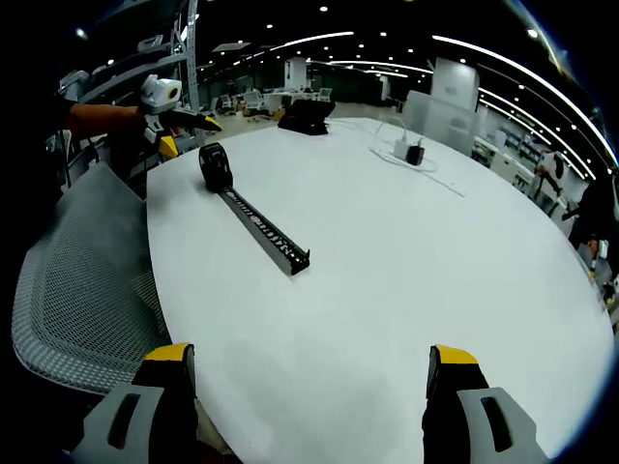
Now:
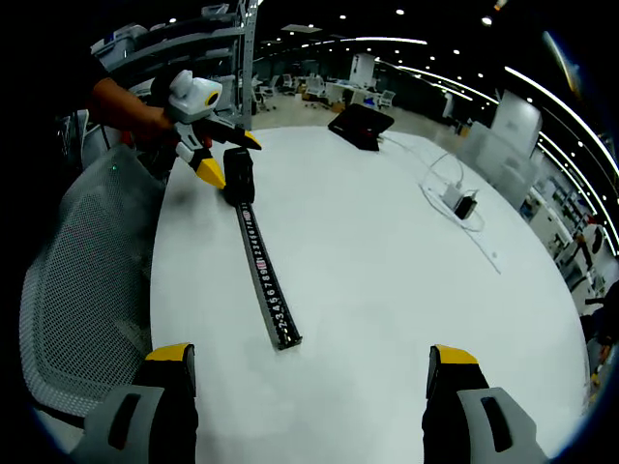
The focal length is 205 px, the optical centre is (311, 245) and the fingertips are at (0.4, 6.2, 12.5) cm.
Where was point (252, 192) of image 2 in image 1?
[231, 179]
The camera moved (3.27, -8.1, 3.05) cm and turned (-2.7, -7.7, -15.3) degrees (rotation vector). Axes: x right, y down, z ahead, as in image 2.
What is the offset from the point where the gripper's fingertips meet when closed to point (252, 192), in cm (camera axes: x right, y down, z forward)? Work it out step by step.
In image 1: (231, 179)
Lens distortion: too large to triangulate
Estimated depth ≈ 31.8 cm
Right of the camera ≈ -9.5 cm
Down from the camera ≈ -8.6 cm
Offset = (right, down, depth) - fingertips = (-9.5, -8.6, 31.8) - (0.4, 6.2, 12.5) = (-9.9, -14.8, 19.3) cm
Between the fingers? no
